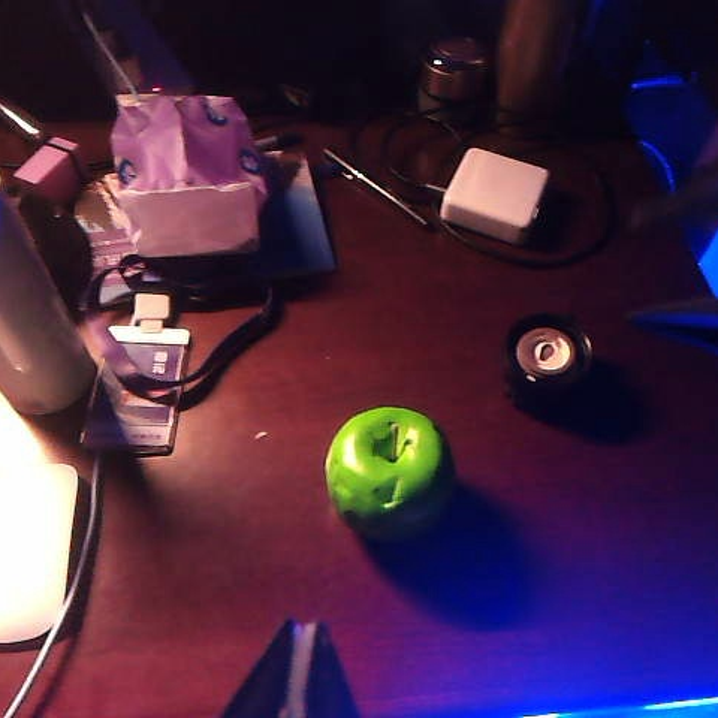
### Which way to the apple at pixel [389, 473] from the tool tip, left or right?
right

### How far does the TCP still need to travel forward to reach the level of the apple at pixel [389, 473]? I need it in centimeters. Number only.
25.0

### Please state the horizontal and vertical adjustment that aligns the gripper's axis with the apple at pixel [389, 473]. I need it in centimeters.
1.9 right, then 17.0 down

